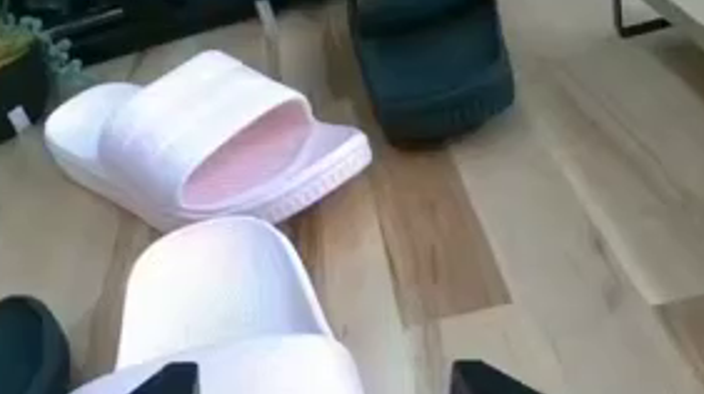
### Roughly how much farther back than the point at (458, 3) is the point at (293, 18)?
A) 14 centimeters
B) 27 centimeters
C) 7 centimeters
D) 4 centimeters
A

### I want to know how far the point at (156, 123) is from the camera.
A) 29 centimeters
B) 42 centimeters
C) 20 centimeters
B

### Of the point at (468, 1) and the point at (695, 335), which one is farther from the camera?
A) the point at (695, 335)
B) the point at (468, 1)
B

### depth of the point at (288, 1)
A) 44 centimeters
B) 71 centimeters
B

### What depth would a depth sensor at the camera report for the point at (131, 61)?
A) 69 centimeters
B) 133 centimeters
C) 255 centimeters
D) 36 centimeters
A

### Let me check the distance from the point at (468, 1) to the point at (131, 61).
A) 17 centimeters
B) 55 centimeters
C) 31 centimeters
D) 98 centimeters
C

